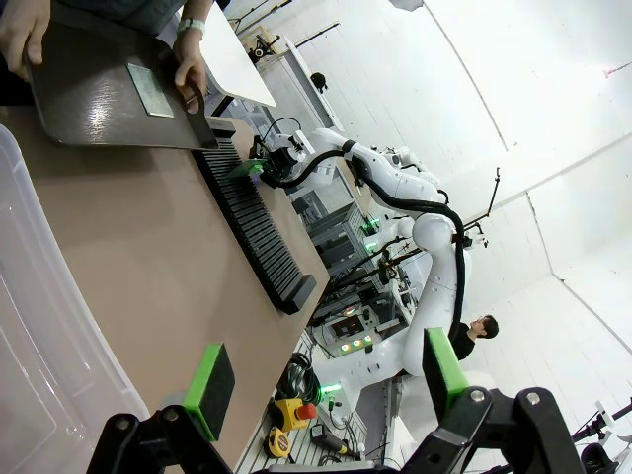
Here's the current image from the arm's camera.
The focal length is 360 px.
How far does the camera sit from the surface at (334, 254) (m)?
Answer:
2.8 metres
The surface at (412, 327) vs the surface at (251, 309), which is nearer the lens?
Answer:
The surface at (251, 309)
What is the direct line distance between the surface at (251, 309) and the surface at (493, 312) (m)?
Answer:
4.5 metres
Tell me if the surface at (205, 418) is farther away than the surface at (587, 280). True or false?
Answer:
False
